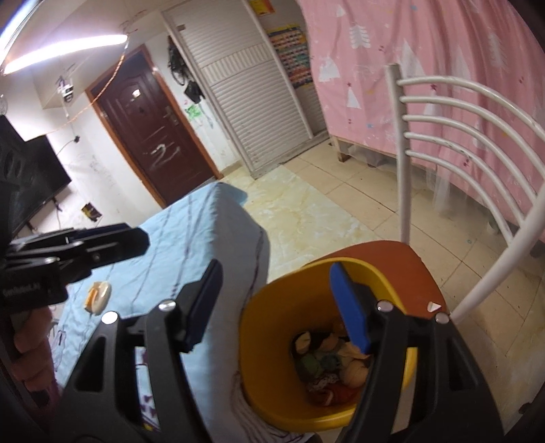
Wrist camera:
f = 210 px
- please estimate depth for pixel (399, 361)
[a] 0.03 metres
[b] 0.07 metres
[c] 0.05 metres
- c
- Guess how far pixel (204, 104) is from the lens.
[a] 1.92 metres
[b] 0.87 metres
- a
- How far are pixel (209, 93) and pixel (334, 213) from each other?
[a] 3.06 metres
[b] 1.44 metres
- b
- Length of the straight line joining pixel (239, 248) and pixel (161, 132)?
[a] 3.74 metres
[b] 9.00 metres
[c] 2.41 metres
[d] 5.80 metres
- c
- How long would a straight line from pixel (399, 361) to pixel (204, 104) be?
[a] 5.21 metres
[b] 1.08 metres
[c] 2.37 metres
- c
